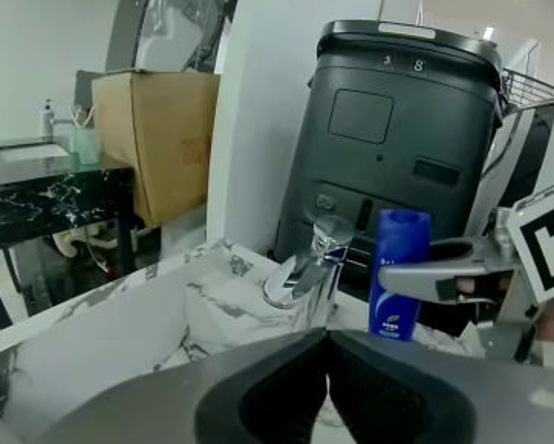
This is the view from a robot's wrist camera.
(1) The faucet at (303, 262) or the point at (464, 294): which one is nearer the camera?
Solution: The point at (464, 294) is closer.
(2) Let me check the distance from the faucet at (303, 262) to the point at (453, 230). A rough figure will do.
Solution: Close to 51 cm.
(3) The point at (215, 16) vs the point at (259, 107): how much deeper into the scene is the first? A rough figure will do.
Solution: By about 54 cm.
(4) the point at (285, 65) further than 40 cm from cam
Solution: yep
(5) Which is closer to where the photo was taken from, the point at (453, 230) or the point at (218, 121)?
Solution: Closer: the point at (453, 230)
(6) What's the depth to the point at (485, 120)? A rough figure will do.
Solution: 40 cm.
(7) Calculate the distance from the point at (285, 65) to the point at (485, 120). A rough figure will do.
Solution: roughly 64 cm
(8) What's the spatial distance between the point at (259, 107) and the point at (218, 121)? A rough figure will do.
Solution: They're about 14 cm apart.
